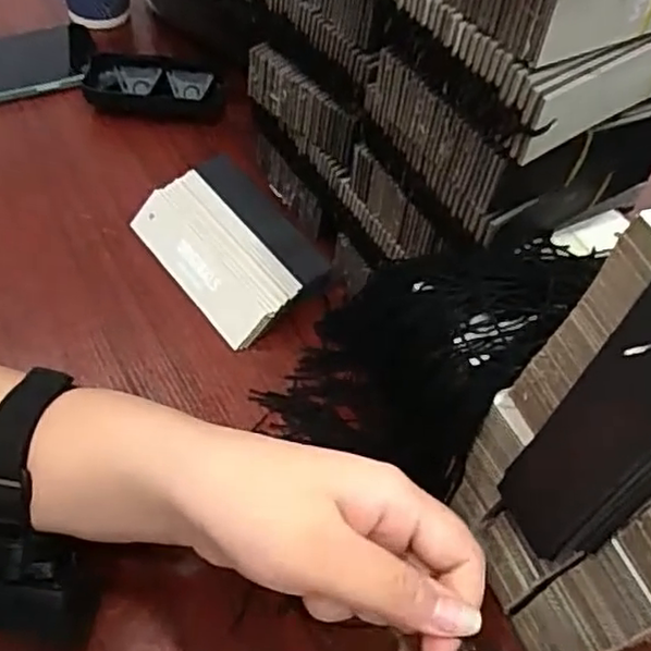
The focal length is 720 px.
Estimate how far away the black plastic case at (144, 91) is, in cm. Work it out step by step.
Edges: (82, 82), (223, 91)
Physical span ≈ 11.1 cm
Span in pixels = sqrt((223 - 82)^2 + (91 - 82)^2) = 141 px
Depth = focal length * physical span / span in pixels = 720 * 11.1 / 141 = 56.7 cm
